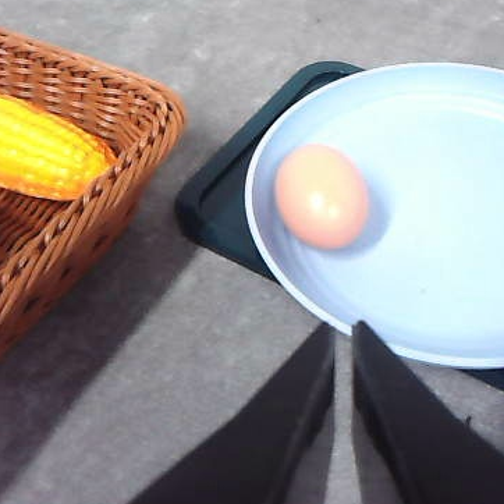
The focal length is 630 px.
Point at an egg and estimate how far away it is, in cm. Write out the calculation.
Position in the image: (320, 191)
Edges: (321, 145), (321, 248)
Size in pixels = 248 - 145 = 103 px
Real size ≈ 4.9 cm
Depth = focal length · real size / size in pixels = 630 · 4.9 / 103 = 30.0 cm
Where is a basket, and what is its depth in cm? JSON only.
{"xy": [45, 242], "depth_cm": 24.5}
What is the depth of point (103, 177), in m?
0.267
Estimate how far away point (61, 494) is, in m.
0.238
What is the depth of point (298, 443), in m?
0.078
